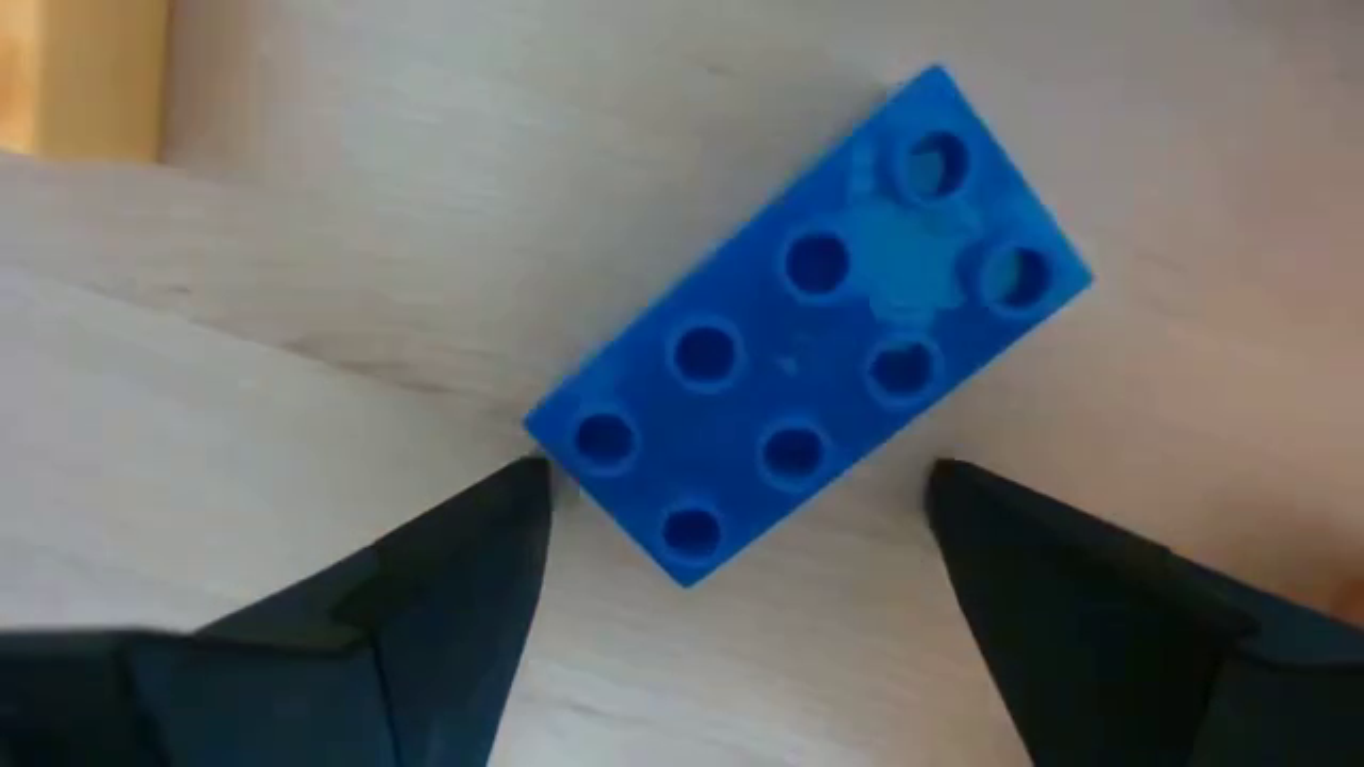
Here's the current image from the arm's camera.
the blue block @ (902, 265) grasp width - 1.3 inches
lens-to-blue block @ (902, 265) distance - 3.3 inches
depth of the yellow block @ (82, 45) - 3.3 inches
est. length of the blue block @ (902, 265) - 2.6 inches
